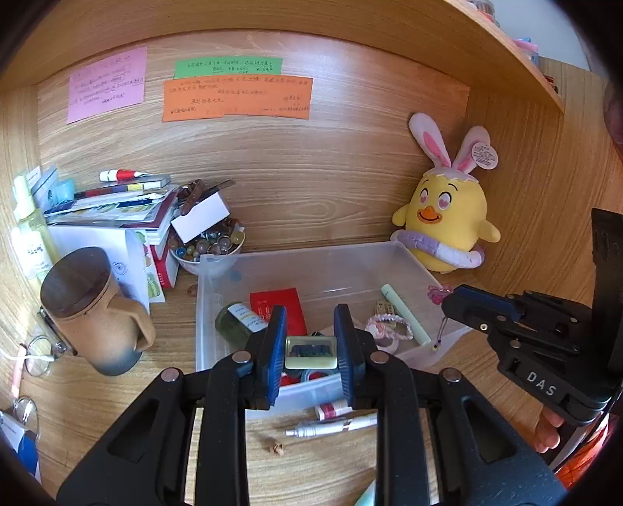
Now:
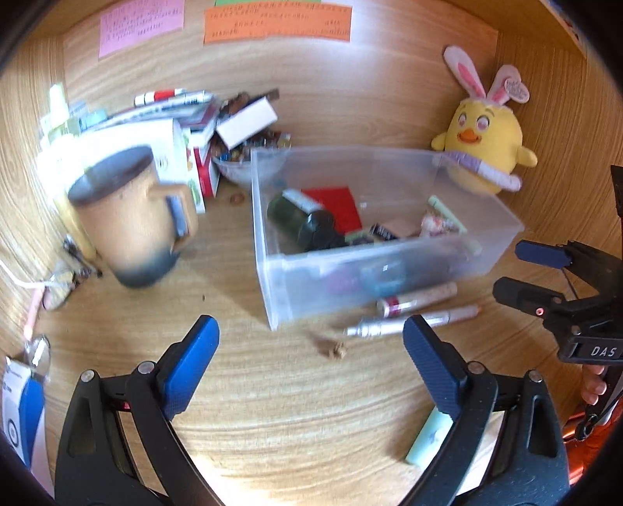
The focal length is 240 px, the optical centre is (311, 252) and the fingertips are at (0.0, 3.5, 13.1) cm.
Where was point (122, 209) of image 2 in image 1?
[87, 322]
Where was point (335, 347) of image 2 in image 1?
[274, 446]
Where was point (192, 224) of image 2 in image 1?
[149, 336]
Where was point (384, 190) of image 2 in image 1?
[336, 282]
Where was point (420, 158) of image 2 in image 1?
[374, 249]
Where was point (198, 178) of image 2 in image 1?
[156, 271]
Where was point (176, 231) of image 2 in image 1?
[137, 333]
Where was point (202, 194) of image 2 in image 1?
[161, 286]
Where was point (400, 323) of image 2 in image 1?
[334, 426]
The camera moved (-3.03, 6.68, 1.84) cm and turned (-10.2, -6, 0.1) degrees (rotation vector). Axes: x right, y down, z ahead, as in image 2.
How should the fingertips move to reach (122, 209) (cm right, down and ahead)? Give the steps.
In image 1: (87, 322)
Lens distortion: too large to triangulate
Depth: about 13.7 cm
Right of the camera: about -14.2 cm
Down from the camera: about -3.2 cm
From the fingertips = (right, down, depth) - fingertips = (-14.2, -3.2, 13.7) - (0.0, 3.5, 13.1) = (-14.2, -6.7, 0.6) cm
Is that point where the fingertips would close? no
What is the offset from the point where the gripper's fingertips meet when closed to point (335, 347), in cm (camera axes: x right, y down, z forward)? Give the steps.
In image 1: (274, 446)
Lens distortion: too large to triangulate
Depth: about 17.0 cm
Right of the camera: about 1.8 cm
Down from the camera: about 7.2 cm
From the fingertips = (right, down, depth) - fingertips = (1.8, 7.2, 17.0) - (0.0, 3.5, 13.1) = (1.8, 3.7, 3.9) cm
Is that point where the fingertips would close? no
